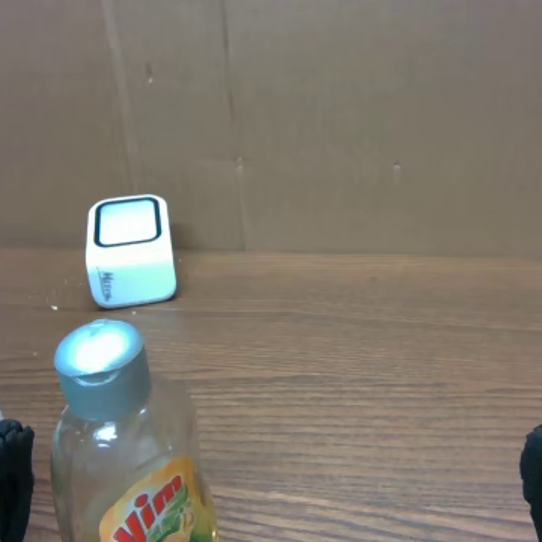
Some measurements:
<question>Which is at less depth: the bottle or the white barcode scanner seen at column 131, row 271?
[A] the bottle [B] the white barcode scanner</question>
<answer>[A] the bottle</answer>
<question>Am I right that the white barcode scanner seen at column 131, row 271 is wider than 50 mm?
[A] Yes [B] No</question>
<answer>[A] Yes</answer>
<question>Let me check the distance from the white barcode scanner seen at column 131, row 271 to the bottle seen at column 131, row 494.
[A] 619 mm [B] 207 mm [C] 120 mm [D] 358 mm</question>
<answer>[D] 358 mm</answer>
